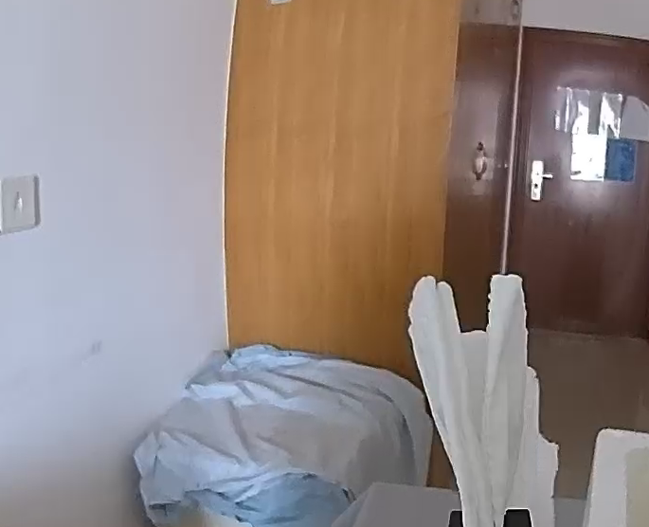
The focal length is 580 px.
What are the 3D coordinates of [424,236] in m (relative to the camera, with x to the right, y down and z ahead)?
(0.237, -0.065, 1.385)

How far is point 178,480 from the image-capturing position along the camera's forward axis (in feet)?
3.61

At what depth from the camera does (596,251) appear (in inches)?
138.96

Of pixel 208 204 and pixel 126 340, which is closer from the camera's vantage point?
pixel 126 340

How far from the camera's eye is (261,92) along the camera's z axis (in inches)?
57.99

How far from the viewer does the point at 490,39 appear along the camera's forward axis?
1.90 m

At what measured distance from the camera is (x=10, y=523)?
0.84m

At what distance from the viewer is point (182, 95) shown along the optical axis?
1317 millimetres

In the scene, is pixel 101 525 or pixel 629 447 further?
pixel 101 525

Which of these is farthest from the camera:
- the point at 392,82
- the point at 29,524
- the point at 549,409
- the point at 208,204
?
the point at 549,409

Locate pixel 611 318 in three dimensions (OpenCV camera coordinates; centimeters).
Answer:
(190.0, 33.6, 354.3)

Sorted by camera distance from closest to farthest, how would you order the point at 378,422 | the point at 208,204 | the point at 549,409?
the point at 378,422 → the point at 208,204 → the point at 549,409

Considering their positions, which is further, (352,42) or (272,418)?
(352,42)

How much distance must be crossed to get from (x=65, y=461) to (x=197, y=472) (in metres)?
0.27

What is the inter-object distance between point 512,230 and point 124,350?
3038 millimetres

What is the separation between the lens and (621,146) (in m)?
3.39

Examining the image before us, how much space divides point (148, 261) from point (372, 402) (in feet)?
1.98

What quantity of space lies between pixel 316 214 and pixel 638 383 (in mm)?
2210

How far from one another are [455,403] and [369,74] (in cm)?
135.1

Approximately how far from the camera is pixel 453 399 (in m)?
0.11

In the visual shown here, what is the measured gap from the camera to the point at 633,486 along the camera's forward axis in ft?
0.93

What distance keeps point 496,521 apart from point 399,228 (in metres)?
1.32

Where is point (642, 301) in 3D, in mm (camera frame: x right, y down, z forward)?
(2094, 207, 3460)
